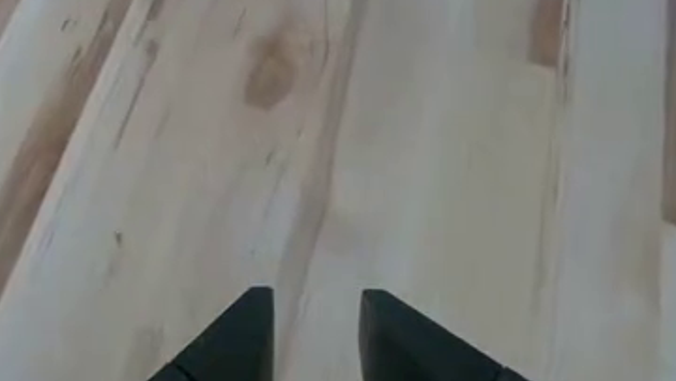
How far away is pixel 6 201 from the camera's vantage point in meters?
0.204

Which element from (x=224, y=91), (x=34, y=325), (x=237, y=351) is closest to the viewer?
(x=237, y=351)

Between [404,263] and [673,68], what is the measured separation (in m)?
0.147

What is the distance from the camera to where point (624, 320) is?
0.220m

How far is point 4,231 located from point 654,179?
0.241 metres

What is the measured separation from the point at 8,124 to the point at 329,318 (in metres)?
0.139

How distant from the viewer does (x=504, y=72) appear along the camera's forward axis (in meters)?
0.256

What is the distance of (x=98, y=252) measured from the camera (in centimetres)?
20.2

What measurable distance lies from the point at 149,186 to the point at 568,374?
0.158m

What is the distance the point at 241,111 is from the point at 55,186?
0.074m

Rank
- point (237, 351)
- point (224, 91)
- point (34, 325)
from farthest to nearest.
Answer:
1. point (224, 91)
2. point (34, 325)
3. point (237, 351)

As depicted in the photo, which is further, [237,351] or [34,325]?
[34,325]

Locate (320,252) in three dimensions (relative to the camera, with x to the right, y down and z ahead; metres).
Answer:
(-0.007, 0.022, 0.214)

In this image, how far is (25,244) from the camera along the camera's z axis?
7.84 inches

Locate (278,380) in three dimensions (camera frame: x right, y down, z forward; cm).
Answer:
(-2.0, 6.2, 19.4)

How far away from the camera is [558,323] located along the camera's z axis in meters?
0.216

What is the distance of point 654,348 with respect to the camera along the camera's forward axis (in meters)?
0.217

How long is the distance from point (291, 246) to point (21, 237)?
0.310ft

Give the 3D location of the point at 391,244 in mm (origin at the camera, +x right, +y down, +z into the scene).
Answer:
(18, 19, 219)

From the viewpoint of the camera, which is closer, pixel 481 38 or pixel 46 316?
pixel 46 316

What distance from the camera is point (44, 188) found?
208mm

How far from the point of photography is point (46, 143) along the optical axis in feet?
0.707

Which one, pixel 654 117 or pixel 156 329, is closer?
pixel 156 329
